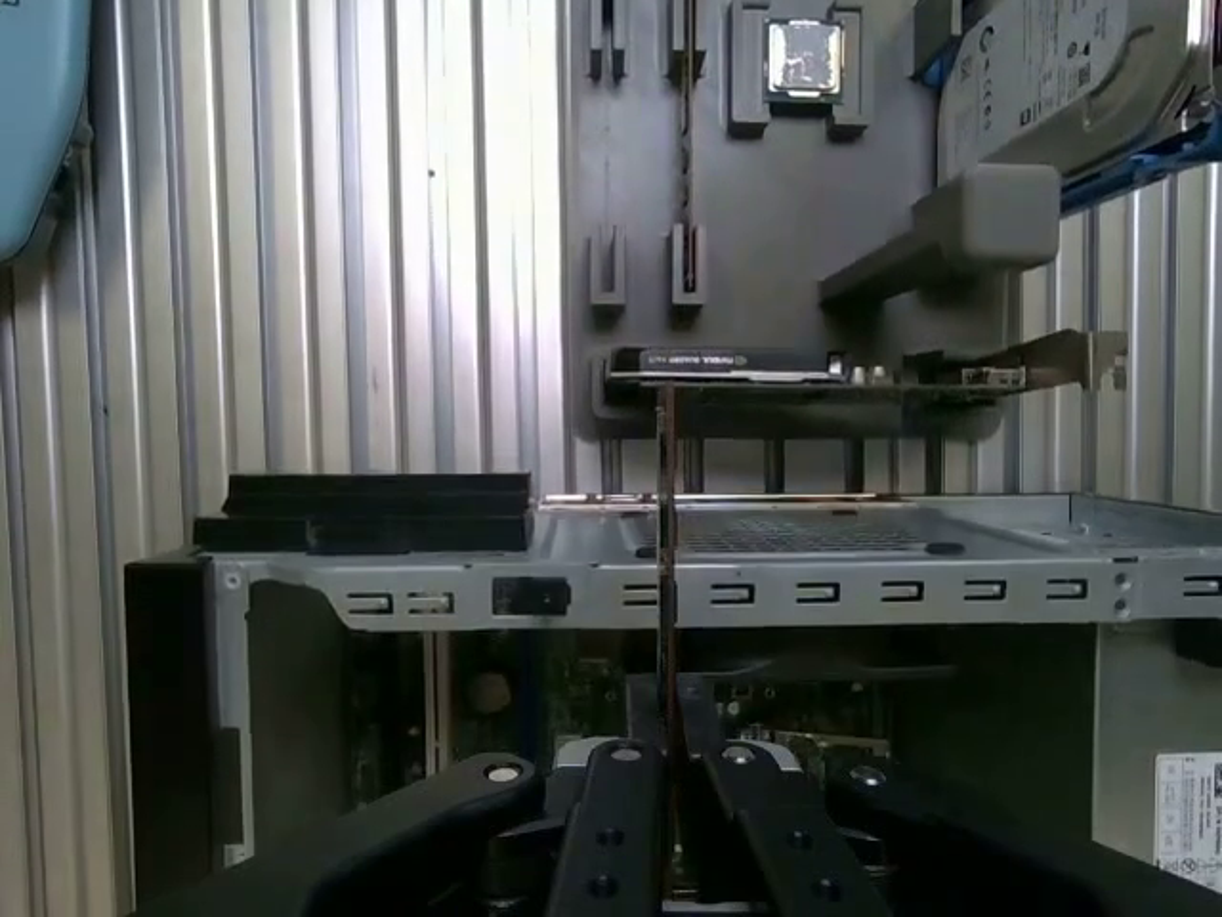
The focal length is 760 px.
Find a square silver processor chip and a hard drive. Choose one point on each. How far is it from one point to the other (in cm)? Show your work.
Square silver processor chip: pixel (804, 46), depth ≈ 33.4 cm
Hard drive: pixel (1066, 85), depth ≈ 25.8 cm
Difference in the image plane ≈ 9.0 cm
Depth difference = 33.4 − 25.8 = 7.6 cm
Distance = √(difference in the image plane² + depth difference²) = √(9.0² + 7.6²) = 11.8 cm
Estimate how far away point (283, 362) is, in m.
0.349
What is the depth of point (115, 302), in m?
0.344
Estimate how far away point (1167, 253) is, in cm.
36.5
